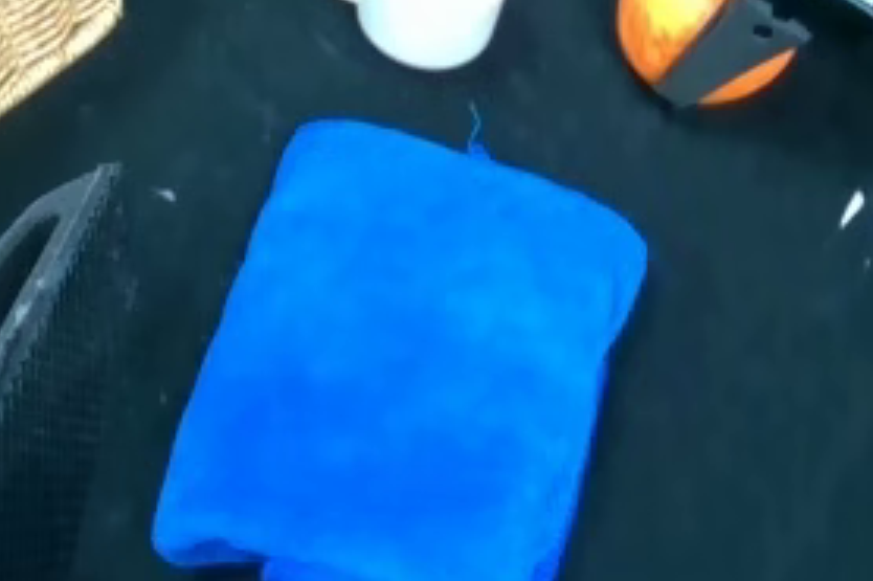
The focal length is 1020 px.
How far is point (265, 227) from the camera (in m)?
0.33
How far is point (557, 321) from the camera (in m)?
0.32
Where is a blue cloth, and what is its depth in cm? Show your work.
Location: (394, 406)
Opposite edges: (221, 329), (589, 436)
Size in the image = √((589 − 221)² + (436 − 329)²) = 383 px
Physical size ≈ 11.5 cm
Distance from the camera = focal length × physical size ÷ size in the image = 1020 × 11.5 ÷ 383 = 30.6 cm
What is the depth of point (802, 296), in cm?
37.7
